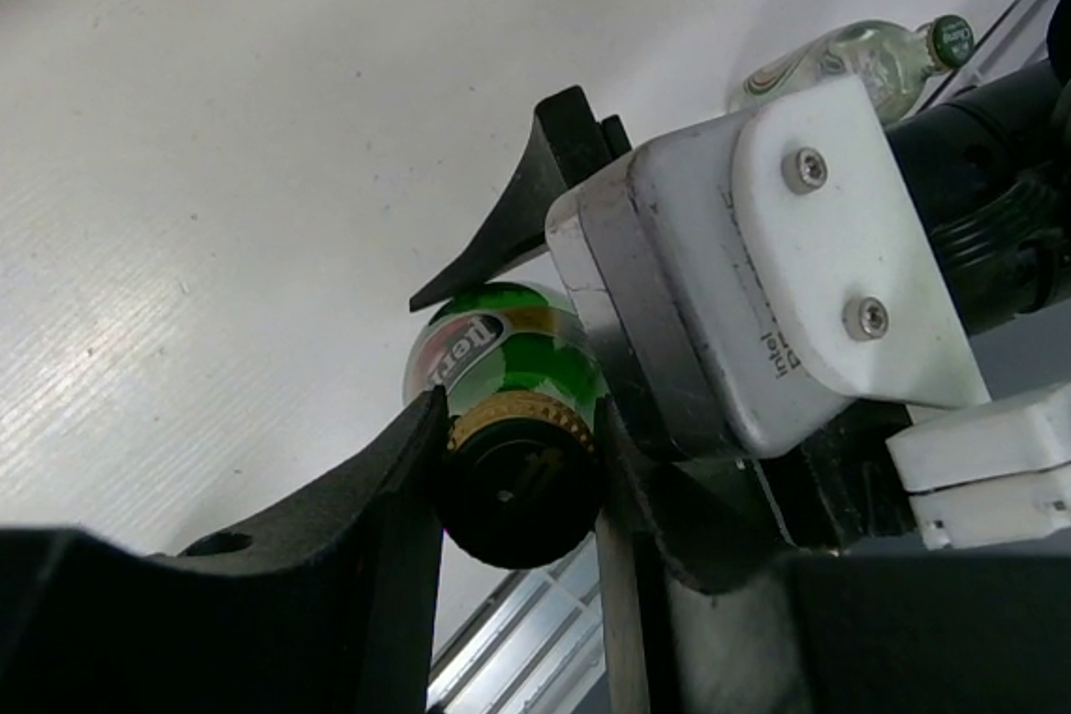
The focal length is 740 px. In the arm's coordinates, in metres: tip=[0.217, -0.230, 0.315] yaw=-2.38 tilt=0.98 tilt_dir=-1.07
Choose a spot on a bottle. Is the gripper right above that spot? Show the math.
Bottle: pixel (895, 59)
Going straight down, the gripper lands at: (528, 409)
Error right in the image ≈ 0.253 m
Error up in the image ≈ 0.171 m
Image right, in the arm's axes = (cos(yaw), sin(yaw)) = (cos(-2.38), sin(-2.38)) = (-0.724, -0.690)
Image up, in the arm's axes = (-sin(yaw), cos(yaw)) = (0.690, -0.724)
Move = error right · image right + error up · image up = 0.253 · (-0.724, -0.690) + 0.171 · (0.690, -0.724) = (-0.065, -0.298) m
Goal = tip + move = (0.217, -0.230) + (-0.065, -0.298) = (0.152, -0.528) m
Length of the move = √((-0.065)² + (-0.298)²) = 0.305 m
Lined up (within 0.02 m)? 0.305 ≥ 0.02, so no
